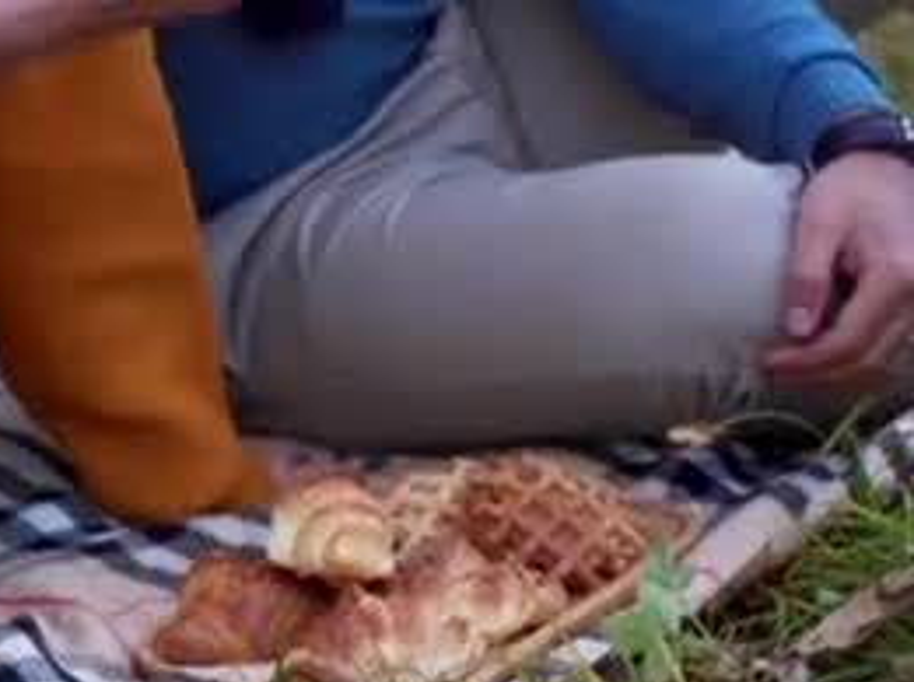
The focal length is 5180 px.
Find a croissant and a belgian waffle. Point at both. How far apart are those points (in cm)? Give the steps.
Croissant: pixel (421, 624), depth ≈ 336.5 cm
Belgian waffle: pixel (551, 519), depth ≈ 345.4 cm
Difference in the image plane ≈ 11.9 cm
Depth difference = 345.4 - 336.5 = 8.9 cm
Distance = √(difference in the image plane² + depth difference²) = √(11.9² + 8.9²) = 14.9 cm
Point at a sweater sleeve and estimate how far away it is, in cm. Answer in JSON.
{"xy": [99, 278], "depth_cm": 362.9}
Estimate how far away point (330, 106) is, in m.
3.793
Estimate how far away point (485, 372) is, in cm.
367.9
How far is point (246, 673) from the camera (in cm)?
330.8
